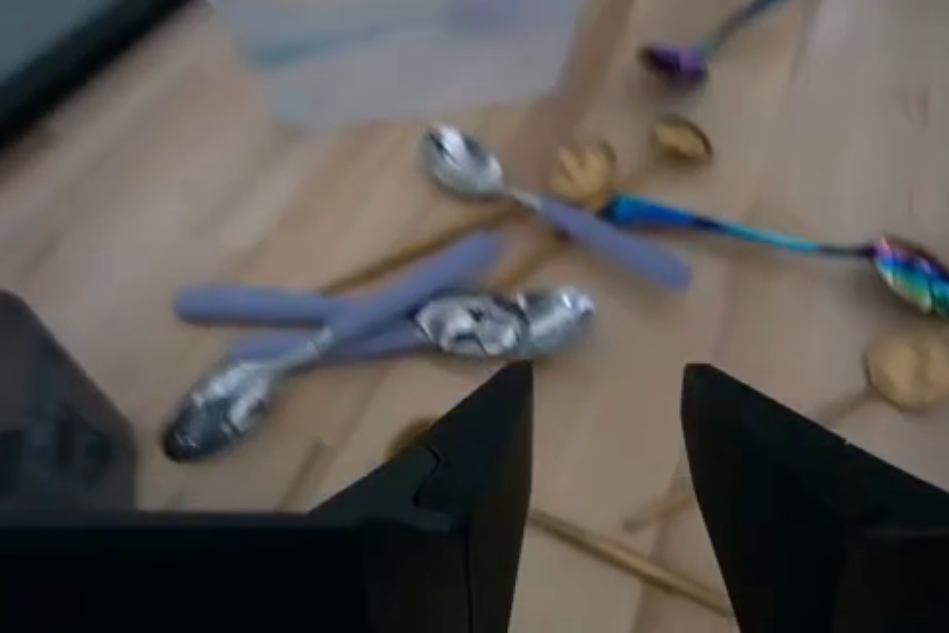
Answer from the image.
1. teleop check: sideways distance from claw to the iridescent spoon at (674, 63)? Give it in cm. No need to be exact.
Approximately 6 centimeters to the right.
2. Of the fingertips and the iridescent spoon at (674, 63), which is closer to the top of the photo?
The iridescent spoon at (674, 63) is nearer the top of the photo than the fingertips.
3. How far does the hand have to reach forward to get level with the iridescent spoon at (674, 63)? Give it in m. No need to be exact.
The iridescent spoon at (674, 63): 0.32 meters.
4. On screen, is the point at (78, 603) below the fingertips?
Yes.
